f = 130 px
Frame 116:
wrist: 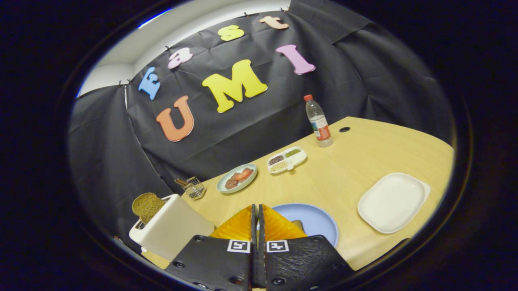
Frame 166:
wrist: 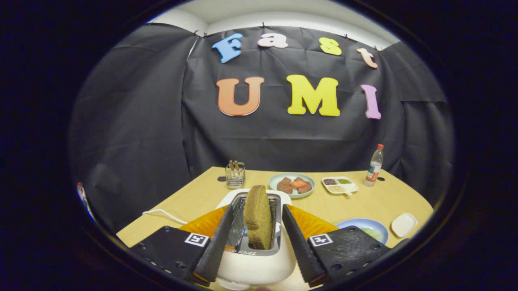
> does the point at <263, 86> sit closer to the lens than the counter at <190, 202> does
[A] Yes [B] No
[B]
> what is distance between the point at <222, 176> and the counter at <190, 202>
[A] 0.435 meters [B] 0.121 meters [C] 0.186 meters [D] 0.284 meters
[D]
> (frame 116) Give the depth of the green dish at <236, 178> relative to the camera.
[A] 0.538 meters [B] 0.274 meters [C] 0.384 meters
[A]
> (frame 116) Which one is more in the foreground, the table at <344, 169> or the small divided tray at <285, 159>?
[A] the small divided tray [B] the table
[B]
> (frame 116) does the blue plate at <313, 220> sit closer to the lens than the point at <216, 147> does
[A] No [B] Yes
[B]
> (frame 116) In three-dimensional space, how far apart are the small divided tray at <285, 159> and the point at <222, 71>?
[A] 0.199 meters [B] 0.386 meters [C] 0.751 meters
[C]
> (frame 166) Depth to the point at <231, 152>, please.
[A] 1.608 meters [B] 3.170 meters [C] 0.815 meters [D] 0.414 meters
[C]
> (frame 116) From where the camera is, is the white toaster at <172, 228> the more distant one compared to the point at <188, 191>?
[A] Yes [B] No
[B]
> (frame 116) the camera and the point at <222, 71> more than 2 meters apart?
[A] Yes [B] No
[B]
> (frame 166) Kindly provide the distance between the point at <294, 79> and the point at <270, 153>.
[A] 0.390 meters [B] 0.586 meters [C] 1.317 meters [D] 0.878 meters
[B]
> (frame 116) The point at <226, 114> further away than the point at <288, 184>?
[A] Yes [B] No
[A]
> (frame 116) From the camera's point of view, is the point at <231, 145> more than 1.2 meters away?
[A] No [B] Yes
[A]
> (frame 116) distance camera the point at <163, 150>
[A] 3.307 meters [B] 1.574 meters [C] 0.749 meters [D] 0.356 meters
[C]
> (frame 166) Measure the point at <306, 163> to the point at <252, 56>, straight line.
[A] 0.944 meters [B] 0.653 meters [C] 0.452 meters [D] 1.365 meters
[A]
